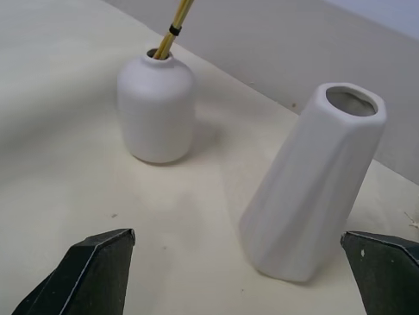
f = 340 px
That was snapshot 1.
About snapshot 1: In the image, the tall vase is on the right.
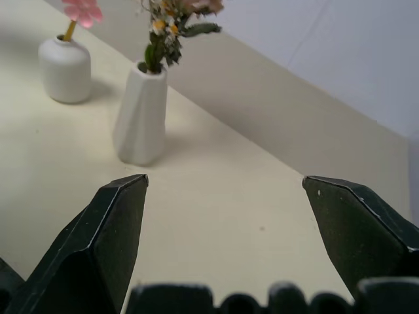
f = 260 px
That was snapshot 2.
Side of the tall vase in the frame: left.
